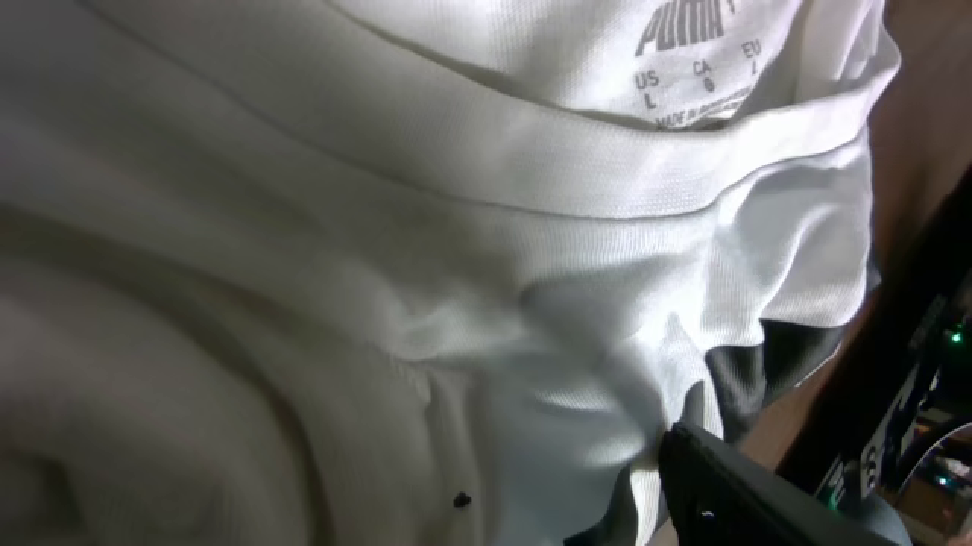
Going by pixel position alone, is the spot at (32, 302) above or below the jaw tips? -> Above.
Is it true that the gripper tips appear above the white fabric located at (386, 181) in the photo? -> No.
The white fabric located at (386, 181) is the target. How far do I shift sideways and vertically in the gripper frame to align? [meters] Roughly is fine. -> 0.02 to the left, 0.05 up
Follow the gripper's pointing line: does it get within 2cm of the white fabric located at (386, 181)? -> No.
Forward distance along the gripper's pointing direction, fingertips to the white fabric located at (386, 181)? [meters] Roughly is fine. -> 0.02
